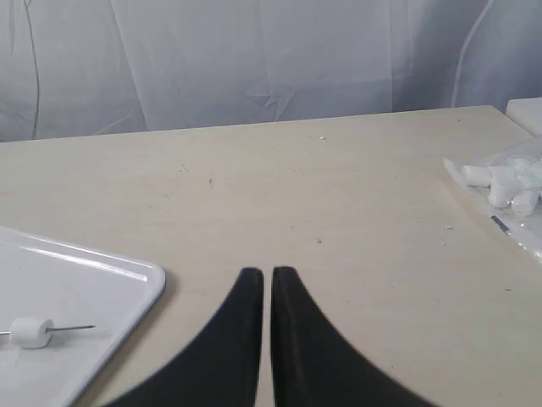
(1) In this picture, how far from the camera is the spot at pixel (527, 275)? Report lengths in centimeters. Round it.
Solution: 36 cm
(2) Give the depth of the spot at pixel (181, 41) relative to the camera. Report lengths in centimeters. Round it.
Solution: 73 cm
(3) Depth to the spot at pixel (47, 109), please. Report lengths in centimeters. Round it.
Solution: 81 cm
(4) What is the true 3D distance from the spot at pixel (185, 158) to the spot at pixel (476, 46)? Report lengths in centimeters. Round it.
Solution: 52 cm
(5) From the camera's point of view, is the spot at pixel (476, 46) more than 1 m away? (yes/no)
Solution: no
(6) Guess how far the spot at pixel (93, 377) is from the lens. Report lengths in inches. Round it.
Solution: 12 in
